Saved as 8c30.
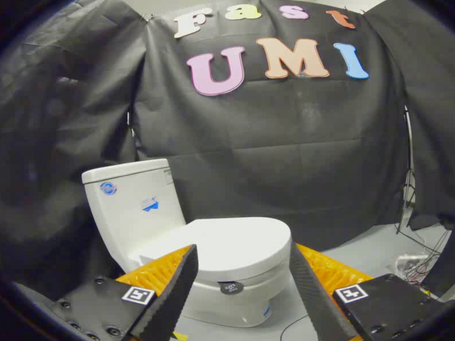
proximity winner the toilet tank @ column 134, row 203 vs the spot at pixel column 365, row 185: the toilet tank @ column 134, row 203
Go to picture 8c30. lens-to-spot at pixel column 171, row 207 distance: 0.69 meters
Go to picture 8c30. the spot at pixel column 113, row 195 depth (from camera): 0.49 meters
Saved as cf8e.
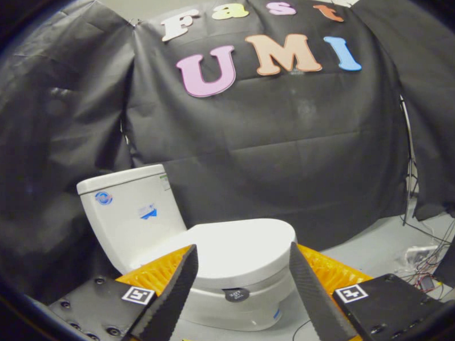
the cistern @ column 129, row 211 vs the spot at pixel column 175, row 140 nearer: the cistern @ column 129, row 211
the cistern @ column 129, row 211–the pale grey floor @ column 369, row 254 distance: 1.01 meters
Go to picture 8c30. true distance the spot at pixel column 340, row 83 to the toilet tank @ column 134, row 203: 1.05 meters
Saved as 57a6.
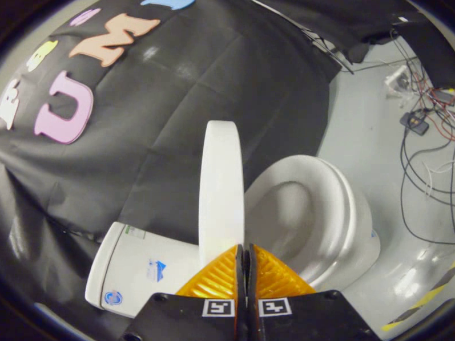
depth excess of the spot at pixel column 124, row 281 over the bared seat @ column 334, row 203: 0.09 meters
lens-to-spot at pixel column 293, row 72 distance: 0.70 meters
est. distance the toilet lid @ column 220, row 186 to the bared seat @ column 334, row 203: 0.16 meters
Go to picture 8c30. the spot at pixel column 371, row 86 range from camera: 0.66 meters
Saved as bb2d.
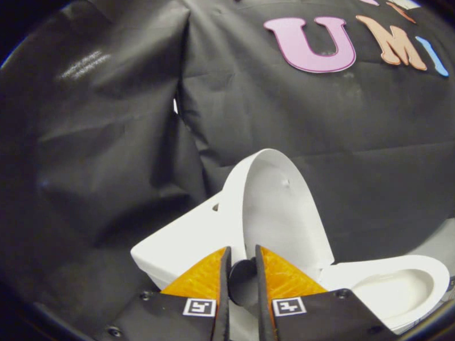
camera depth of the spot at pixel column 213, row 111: 0.57 meters
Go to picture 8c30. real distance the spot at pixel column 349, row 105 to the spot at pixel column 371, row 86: 0.22 meters
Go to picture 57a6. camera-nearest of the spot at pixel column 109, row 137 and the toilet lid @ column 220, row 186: the toilet lid @ column 220, row 186
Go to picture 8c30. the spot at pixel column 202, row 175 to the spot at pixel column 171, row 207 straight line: 0.25 meters
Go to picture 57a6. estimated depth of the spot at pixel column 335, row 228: 0.19 meters
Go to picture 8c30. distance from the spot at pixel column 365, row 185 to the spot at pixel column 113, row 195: 1.06 meters
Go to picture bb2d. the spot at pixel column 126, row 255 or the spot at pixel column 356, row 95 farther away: the spot at pixel column 356, row 95
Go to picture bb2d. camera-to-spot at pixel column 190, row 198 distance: 0.44 meters
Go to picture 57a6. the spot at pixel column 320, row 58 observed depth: 0.76 meters
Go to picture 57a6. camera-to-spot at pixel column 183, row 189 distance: 0.69 meters
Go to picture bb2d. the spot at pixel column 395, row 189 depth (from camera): 0.48 meters
